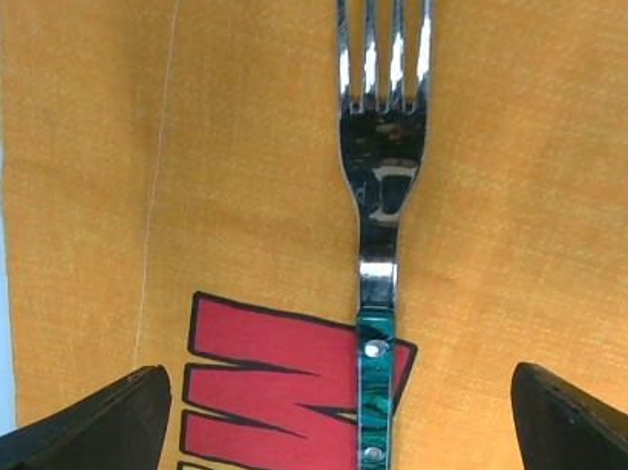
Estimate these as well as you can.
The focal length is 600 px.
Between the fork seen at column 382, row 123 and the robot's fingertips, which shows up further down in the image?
the robot's fingertips
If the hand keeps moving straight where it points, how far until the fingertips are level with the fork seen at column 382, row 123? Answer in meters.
0.057
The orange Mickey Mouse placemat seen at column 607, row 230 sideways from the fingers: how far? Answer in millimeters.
75 to the right
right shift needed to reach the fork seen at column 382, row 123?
yes
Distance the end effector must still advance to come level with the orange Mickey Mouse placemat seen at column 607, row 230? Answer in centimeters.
4.3
